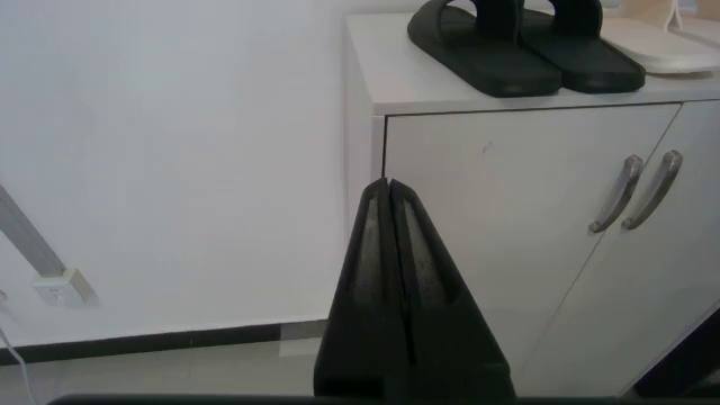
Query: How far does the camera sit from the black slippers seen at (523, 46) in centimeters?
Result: 35.7
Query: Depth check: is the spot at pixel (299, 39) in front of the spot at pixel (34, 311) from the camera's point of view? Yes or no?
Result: yes
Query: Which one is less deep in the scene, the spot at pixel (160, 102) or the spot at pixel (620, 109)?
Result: spot at pixel (620, 109)
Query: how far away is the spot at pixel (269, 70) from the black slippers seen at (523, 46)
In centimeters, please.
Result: 37.1
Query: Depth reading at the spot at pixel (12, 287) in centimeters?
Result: 77.5
